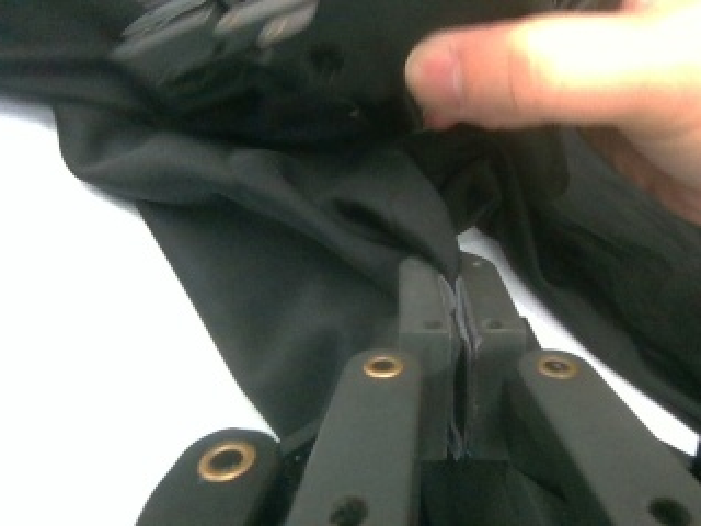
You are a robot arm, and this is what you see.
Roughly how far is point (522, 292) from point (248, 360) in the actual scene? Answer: About 4.1 inches
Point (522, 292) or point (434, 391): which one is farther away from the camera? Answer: Point (522, 292)
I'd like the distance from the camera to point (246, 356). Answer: About 4.3 inches
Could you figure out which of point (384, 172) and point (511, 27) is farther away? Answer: Point (384, 172)
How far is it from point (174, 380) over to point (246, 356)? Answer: About 1.1 inches
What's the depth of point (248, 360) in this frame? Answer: About 4.3 inches
